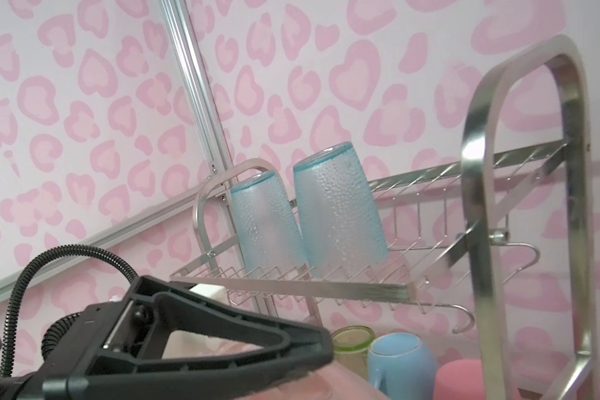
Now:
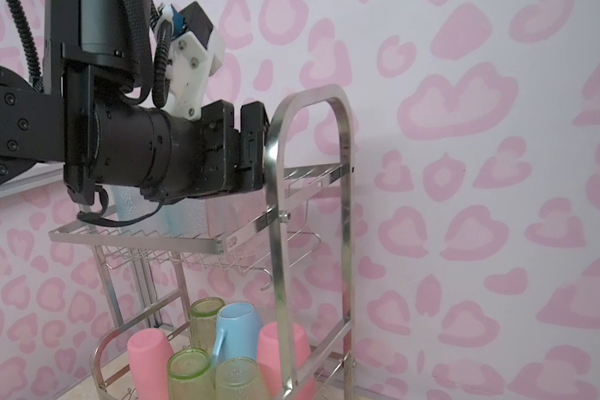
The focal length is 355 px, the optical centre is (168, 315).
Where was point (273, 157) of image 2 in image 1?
[476, 155]
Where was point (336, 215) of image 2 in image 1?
[548, 208]
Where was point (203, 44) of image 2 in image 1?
moved
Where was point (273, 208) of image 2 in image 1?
[476, 225]
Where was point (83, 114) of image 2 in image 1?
moved
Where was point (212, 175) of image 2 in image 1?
moved
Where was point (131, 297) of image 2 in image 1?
hidden
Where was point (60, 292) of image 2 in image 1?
hidden
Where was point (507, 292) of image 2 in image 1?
out of view
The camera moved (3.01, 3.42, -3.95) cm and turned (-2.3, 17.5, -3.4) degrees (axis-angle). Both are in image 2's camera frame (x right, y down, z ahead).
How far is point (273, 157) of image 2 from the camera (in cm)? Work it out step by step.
In image 1: (476, 155)
Lens distortion: small, but non-square pixels can throw off triangulation
Depth by eye ~ 29.0 cm
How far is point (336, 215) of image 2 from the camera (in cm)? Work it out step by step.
In image 1: (548, 208)
Lens distortion: small, but non-square pixels can throw off triangulation
Depth by eye ~ 51.7 cm
